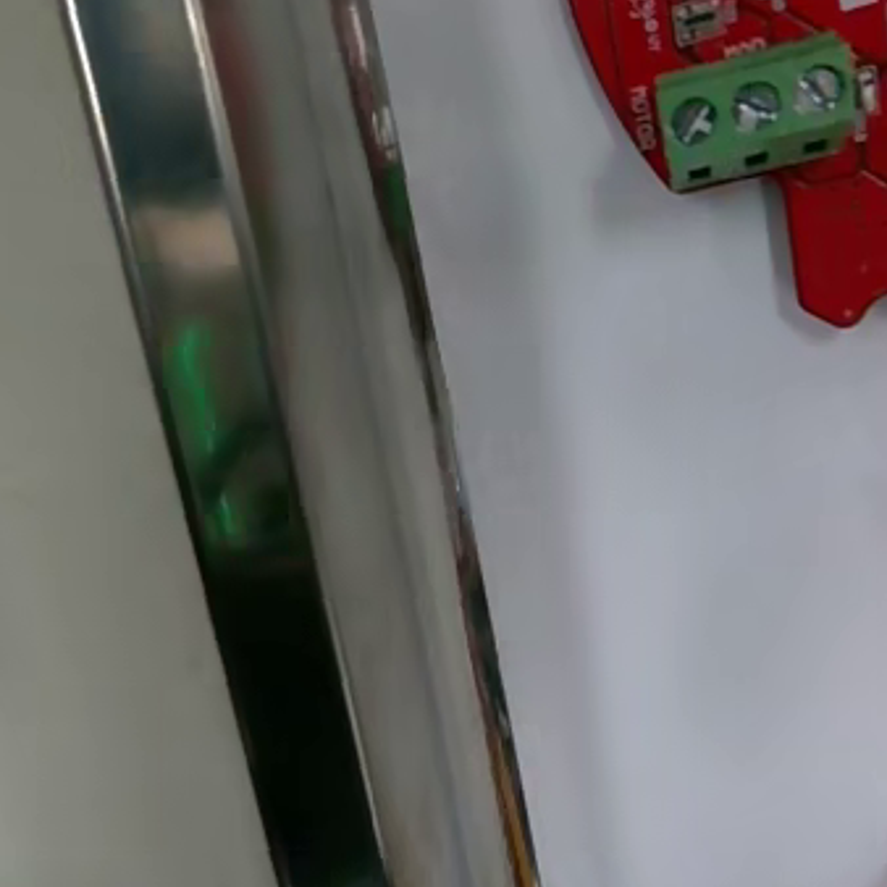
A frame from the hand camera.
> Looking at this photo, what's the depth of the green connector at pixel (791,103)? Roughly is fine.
~9 cm
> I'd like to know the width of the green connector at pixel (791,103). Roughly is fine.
~1 cm
